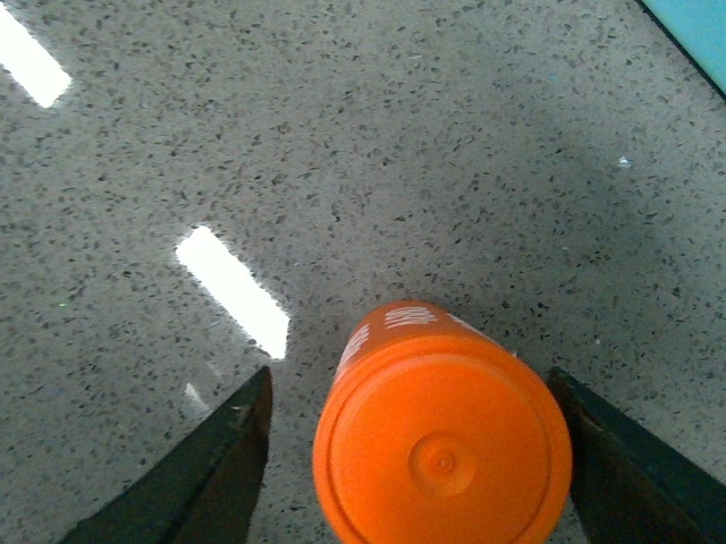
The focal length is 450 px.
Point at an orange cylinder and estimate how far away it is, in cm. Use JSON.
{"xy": [442, 447], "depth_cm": 7.7}
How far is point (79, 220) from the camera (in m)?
0.16
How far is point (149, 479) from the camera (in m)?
0.07
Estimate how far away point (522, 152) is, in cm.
15.3
